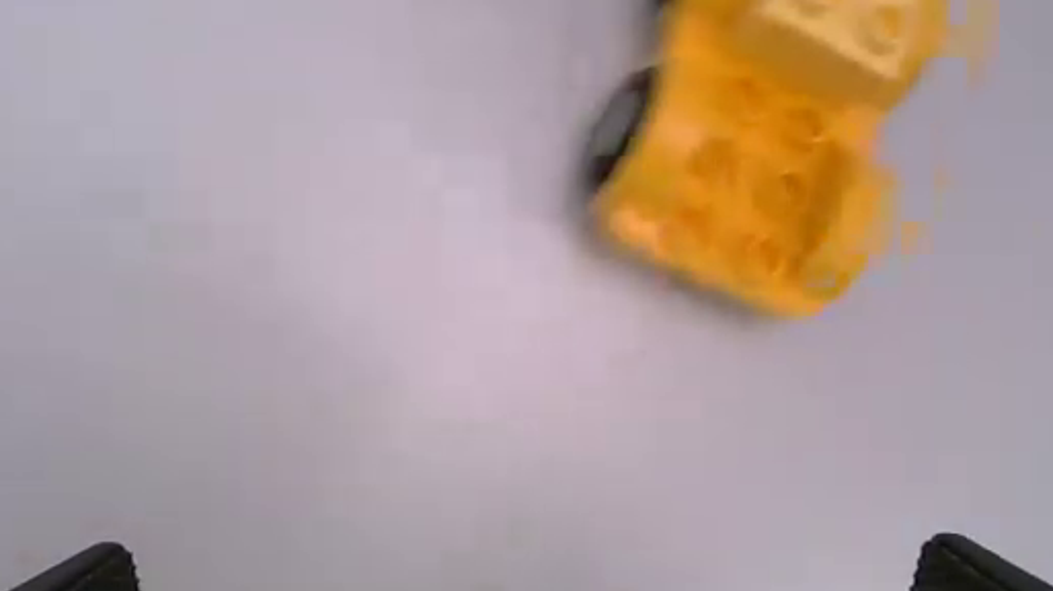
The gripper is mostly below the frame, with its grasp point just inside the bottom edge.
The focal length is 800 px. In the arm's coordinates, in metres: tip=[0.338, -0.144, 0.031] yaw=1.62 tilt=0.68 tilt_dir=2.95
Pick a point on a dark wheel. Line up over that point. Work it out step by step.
Dark wheel: pixel (618, 122)
Where the gripper would land: (464, 534)
Offset right in the picture: about 0.029 m
Offset up in the picture: about 0.083 m
Picture right, in the arm's axes = (cos(yaw), sin(yaw)) = (cos(1.62), sin(1.62)) = (-0.049, 0.999)
Picture up, in the arm's axes = (-sin(yaw), cos(yaw)) = (-0.999, -0.049)
Move = offset right * picture right + offset up * picture up = 0.029 * (-0.049, 0.999) + 0.083 * (-0.999, -0.049) = (-0.084, 0.025) m
Goal = tip + move = (0.338, -0.144) + (-0.084, 0.025) = (0.254, -0.119) m
Distance to move = sqrt((-0.084)^2 + 0.025^2) = 0.088 m
Lined up to begin with (within 0.02 m)? 0.088 >= 0.02, so no
